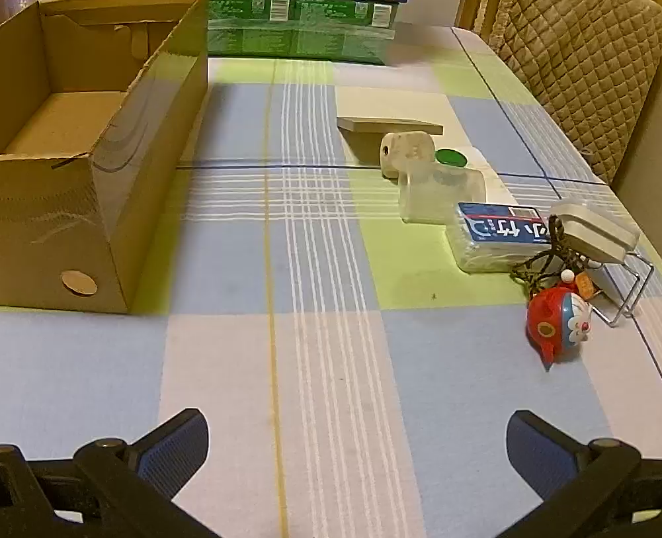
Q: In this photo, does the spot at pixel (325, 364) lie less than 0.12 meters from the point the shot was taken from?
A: nope
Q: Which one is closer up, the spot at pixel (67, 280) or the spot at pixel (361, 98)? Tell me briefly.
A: The spot at pixel (67, 280) sits closer.
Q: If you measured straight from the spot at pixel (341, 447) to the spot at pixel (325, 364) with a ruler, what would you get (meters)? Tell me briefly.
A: roughly 0.058 meters
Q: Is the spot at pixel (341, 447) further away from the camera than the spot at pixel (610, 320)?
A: nope
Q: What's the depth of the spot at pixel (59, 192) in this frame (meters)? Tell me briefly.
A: Depth: 0.237 meters.
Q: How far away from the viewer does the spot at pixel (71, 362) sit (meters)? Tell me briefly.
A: Somewhere near 0.285 meters.
